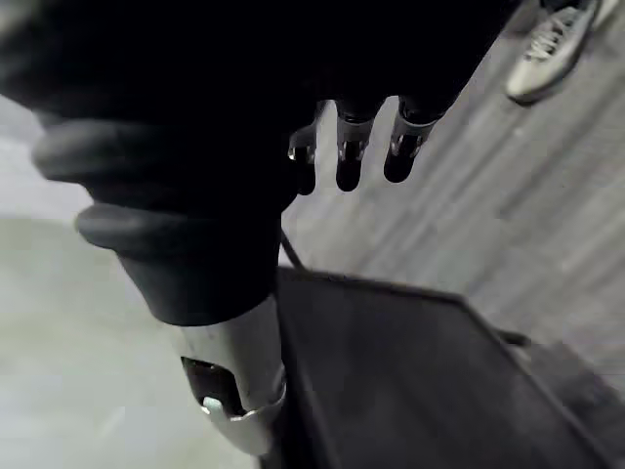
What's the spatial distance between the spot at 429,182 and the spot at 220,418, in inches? roughly 33.0 in
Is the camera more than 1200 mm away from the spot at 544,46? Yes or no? no
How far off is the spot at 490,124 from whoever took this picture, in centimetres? roughly 70.0 cm
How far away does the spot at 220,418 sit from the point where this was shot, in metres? roughly 0.097 m
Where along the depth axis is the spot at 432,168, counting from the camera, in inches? roughly 31.9 in
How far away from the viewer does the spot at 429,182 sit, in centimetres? roughly 81.2 cm
